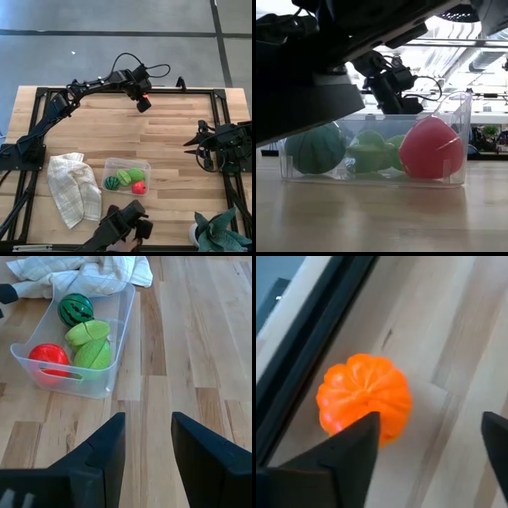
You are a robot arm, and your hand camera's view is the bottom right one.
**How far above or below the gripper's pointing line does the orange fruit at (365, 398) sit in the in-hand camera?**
up: 0.011 m

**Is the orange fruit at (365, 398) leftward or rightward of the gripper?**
left

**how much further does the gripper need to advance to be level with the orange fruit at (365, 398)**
0.005 m

